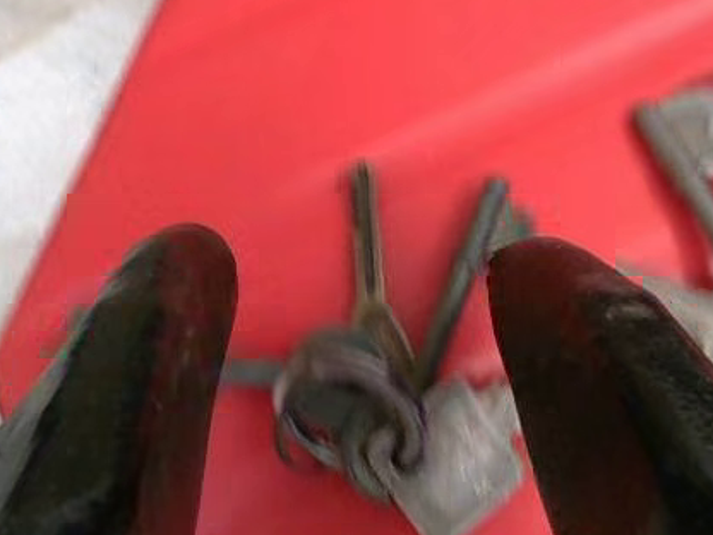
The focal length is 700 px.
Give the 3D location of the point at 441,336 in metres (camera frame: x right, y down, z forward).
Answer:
(0.016, 0.013, 0.128)

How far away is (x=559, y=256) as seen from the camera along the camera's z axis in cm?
10.2

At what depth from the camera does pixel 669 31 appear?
14.4cm

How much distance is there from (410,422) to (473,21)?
0.282 ft

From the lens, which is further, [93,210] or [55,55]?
[55,55]

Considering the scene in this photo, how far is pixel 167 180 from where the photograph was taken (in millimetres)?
144

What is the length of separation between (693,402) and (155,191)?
113mm

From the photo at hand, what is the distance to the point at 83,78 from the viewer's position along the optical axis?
2.276 feet

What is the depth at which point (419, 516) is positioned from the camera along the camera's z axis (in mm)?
117

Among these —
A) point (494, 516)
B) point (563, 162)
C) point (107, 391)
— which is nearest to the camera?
point (107, 391)

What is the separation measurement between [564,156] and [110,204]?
0.306ft

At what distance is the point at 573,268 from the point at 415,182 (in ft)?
0.167

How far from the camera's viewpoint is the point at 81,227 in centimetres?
14.3

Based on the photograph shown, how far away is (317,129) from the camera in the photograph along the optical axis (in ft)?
0.473

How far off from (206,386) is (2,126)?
2.343 ft

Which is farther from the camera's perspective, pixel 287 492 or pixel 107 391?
pixel 287 492

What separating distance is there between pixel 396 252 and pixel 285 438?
4.1cm

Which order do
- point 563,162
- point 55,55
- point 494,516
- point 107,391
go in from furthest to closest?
point 55,55, point 563,162, point 494,516, point 107,391

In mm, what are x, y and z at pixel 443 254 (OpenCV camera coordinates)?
(17, -2, 134)

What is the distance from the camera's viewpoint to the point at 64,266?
0.140m

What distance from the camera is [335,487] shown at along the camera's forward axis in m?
0.123

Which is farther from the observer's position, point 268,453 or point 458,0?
point 458,0

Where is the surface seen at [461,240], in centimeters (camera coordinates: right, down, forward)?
(2.0, -0.5, 13.5)
